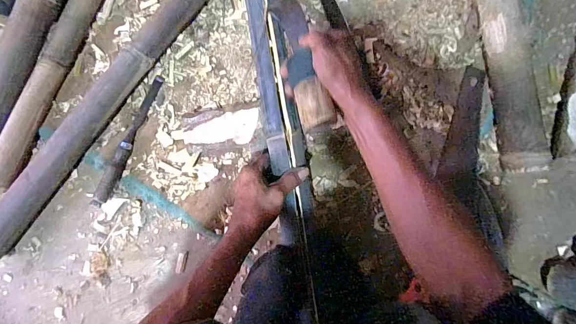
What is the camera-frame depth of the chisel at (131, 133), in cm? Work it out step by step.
Opposite edges: (161, 78), (97, 205)
Real span across the view ~ 26.2 cm
Span in pixels = sqrt((161 - 97)**2 + (205 - 78)**2) = 142 px
Focal length ~ 330 px
Depth = focal length * real span / span in pixels = 330 * 26.2 / 142 = 60.9 cm
